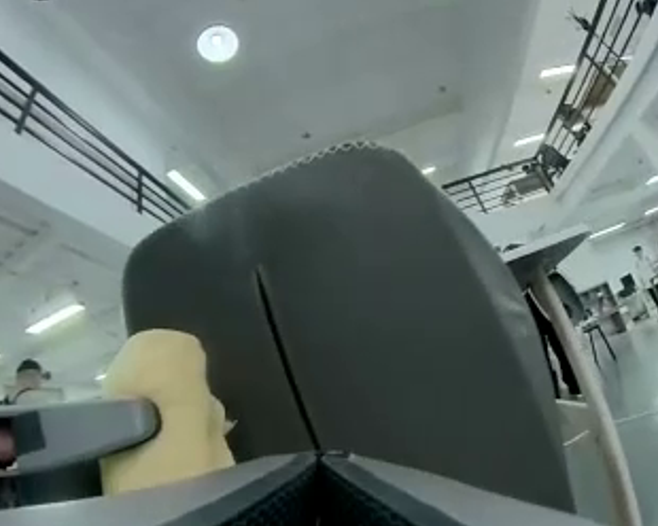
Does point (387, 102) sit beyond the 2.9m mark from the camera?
Yep
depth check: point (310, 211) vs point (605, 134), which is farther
Point (605, 134)
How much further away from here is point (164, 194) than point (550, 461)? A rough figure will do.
Approx. 4.1m
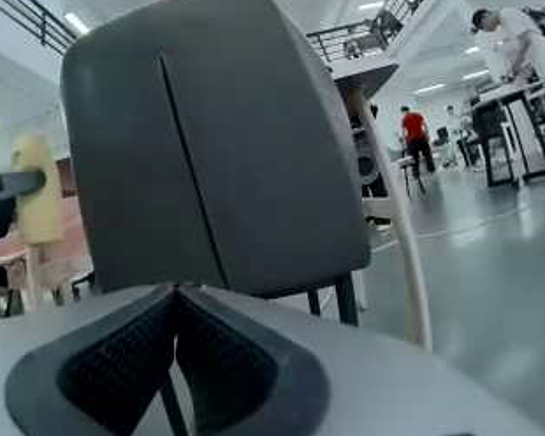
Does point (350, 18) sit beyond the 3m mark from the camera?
Yep
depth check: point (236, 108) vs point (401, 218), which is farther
Point (401, 218)
